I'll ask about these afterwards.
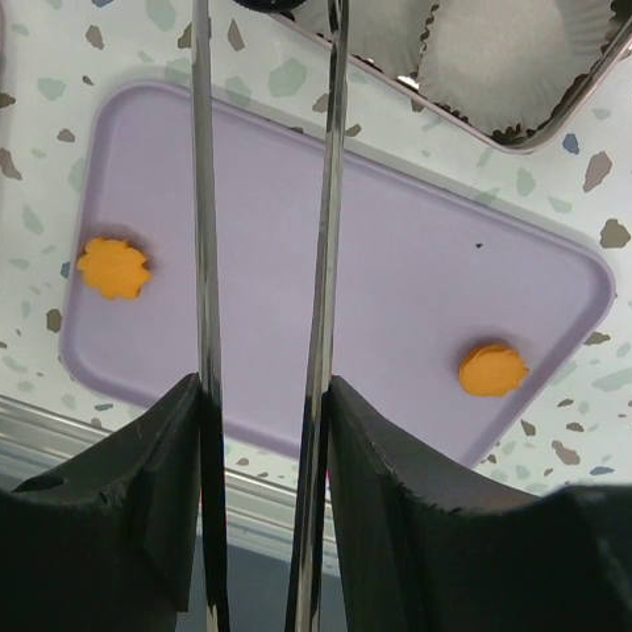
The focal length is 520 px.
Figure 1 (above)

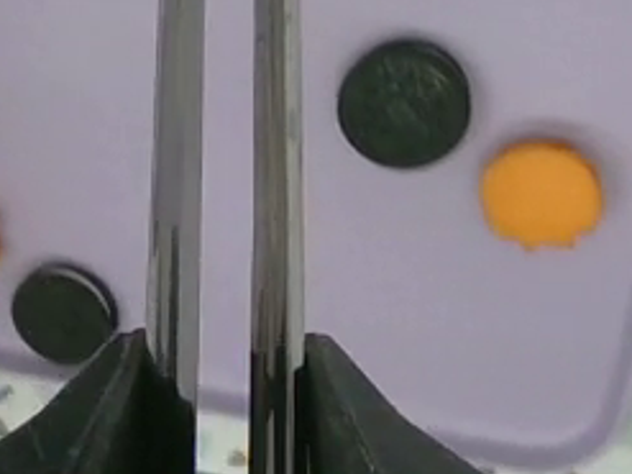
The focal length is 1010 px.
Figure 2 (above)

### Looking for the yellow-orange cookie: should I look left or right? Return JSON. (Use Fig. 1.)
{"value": "left"}

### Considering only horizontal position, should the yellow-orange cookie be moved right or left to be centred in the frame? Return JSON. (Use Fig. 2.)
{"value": "left"}

